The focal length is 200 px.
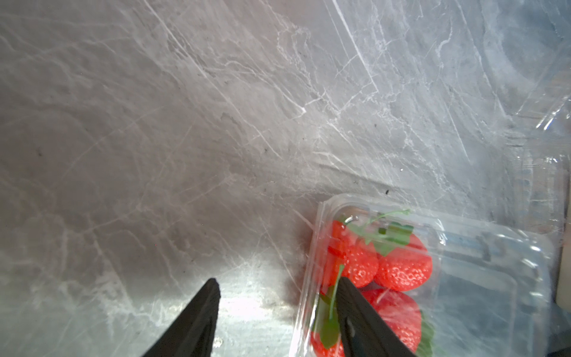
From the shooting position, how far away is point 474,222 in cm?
20.3

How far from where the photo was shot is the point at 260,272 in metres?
0.133

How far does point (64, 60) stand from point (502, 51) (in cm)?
37.9

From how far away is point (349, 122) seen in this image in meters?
0.155

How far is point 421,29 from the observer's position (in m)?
0.180

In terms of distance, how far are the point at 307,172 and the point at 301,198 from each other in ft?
0.060

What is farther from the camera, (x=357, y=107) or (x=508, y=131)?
(x=508, y=131)

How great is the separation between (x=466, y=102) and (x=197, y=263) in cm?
27.6

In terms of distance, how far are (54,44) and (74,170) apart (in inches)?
2.37

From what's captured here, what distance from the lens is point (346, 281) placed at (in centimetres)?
9.1

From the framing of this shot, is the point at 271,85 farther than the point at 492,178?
No

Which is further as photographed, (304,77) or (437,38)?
(437,38)

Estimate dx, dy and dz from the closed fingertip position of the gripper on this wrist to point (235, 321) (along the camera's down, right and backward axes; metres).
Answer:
(0.037, -0.029, -0.033)

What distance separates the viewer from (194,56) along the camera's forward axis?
0.396ft

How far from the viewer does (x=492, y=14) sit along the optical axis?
0.700 ft

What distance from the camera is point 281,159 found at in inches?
5.43

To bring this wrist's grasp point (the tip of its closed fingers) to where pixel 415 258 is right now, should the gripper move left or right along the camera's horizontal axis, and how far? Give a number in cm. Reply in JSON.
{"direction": "right", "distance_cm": 8.9}

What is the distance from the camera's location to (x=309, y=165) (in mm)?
145

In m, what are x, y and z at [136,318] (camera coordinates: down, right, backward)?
(0.074, -0.080, -0.111)

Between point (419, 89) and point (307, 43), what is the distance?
113 mm

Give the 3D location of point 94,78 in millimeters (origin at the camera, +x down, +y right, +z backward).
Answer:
(-48, -98, -105)

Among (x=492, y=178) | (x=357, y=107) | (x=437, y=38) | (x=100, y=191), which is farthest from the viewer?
(x=492, y=178)

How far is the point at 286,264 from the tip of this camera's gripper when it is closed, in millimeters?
45

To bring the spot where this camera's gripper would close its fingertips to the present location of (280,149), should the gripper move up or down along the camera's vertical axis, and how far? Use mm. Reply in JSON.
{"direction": "up", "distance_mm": 68}

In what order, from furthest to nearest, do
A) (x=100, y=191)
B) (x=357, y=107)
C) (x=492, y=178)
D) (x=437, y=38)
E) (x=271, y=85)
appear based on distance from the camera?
(x=492, y=178)
(x=437, y=38)
(x=357, y=107)
(x=271, y=85)
(x=100, y=191)

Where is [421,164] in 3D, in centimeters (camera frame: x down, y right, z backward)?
(-1.0, 12.7, -17.9)

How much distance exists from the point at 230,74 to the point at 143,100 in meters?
0.052
